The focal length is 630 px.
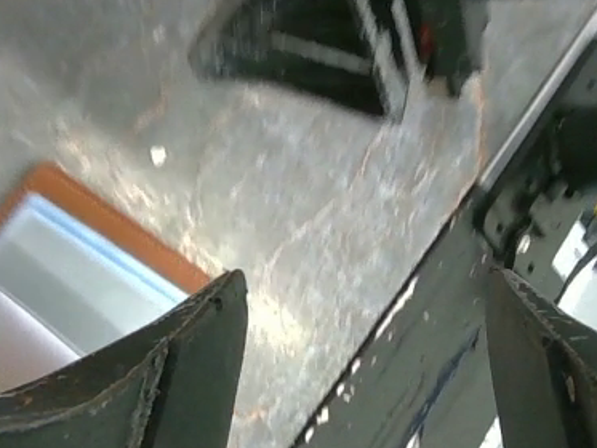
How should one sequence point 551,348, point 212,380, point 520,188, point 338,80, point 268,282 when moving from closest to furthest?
point 551,348
point 212,380
point 338,80
point 268,282
point 520,188

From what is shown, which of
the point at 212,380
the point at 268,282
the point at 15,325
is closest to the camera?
the point at 212,380

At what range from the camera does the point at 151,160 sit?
29.3 cm

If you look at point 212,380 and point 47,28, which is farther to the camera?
point 47,28

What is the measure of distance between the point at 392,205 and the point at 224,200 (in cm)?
10.2

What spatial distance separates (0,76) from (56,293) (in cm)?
9.0

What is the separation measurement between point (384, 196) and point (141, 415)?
0.931 feet

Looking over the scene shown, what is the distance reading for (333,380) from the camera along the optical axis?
1.121 ft

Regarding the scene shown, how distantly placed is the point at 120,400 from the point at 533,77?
403 millimetres

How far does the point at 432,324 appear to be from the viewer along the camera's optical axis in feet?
1.22

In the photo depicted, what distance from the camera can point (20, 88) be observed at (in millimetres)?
267

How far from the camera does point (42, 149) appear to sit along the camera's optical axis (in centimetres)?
27.2

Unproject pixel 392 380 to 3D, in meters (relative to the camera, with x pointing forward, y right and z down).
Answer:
(0.359, 0.055, 0.090)

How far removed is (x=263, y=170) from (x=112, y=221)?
0.08 meters

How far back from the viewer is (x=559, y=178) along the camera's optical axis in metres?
0.40

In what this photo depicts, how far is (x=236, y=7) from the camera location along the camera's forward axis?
0.18 m

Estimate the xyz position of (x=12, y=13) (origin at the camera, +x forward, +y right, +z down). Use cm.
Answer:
(26.5, -11.5, -8.5)

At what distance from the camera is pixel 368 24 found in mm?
154

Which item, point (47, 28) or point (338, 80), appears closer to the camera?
point (338, 80)

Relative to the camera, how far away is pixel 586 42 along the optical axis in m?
0.44

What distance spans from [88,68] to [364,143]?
0.15m

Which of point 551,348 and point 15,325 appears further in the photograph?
point 15,325

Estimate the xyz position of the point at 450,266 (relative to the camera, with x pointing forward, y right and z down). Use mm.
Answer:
(379, 94, 26)
